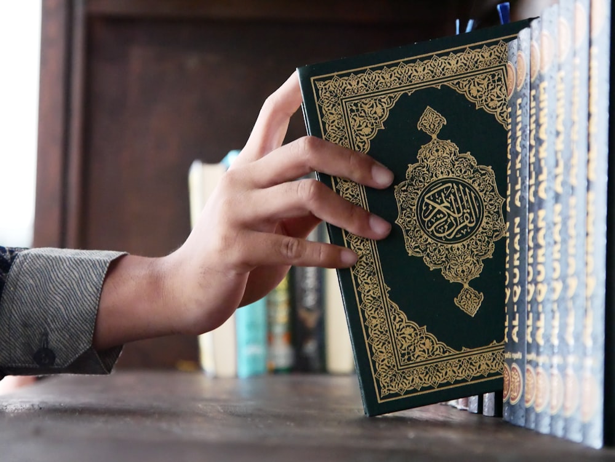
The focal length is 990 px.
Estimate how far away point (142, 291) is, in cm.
69.2
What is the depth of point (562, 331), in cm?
48.1
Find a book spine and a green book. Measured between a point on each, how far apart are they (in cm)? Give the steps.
Book spine: at (546, 219), depth ≈ 49.8 cm
Green book: at (427, 208), depth ≈ 55.7 cm
Offset across the image ≈ 5.3 cm
Depth offset = 55.7 - 49.8 = 5.9 cm
Distance = sqrt(offset across the image^2 + depth offset^2) = sqrt(5.3^2 + 5.9^2) = 7.9 cm
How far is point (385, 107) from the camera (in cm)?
56.2
